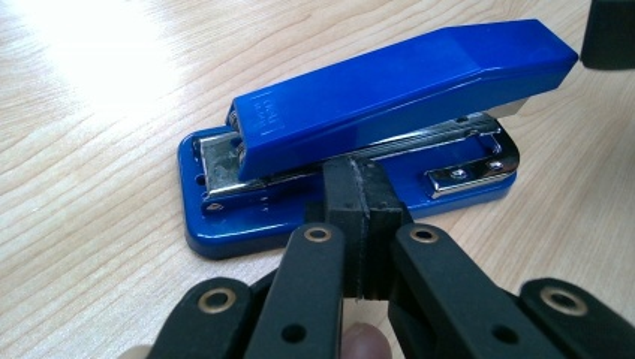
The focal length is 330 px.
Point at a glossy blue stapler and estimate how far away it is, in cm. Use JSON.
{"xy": [402, 106], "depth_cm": 9.3}
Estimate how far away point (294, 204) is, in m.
0.110
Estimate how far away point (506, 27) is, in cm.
10.6
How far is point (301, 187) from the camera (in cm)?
10.9
